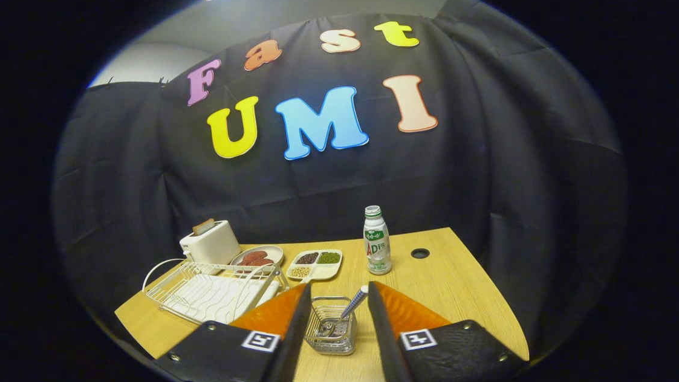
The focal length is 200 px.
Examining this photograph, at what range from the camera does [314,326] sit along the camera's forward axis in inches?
10.53

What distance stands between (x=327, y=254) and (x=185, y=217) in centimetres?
89.0

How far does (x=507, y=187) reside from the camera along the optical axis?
55.5 cm

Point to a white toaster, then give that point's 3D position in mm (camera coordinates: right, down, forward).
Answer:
(210, 242), at (-452, 195, 564)

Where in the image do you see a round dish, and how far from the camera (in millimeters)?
(257, 257), 636 millimeters

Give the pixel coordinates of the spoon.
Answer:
(352, 304)

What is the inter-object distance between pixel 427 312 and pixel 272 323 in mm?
85

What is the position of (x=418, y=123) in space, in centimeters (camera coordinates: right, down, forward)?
(30.9, -31.5, 70.7)

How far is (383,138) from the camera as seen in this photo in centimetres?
74.8

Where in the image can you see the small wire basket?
[331, 333]

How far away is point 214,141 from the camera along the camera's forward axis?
2.719 ft

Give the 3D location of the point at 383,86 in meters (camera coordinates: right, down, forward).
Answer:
(0.177, -0.509, 0.709)

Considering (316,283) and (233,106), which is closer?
(316,283)

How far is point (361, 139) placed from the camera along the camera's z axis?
0.763m

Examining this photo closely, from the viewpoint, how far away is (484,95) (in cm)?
54.7

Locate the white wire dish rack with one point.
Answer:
[204,288]

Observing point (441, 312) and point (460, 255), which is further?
point (460, 255)

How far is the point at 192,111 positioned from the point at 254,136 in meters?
0.521

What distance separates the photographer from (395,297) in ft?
0.347

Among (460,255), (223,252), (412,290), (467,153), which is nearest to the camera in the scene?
(412,290)

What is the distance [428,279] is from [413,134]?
60.3cm

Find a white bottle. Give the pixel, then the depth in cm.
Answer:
[377, 241], 44.2 cm

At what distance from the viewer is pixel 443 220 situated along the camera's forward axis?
0.752 m
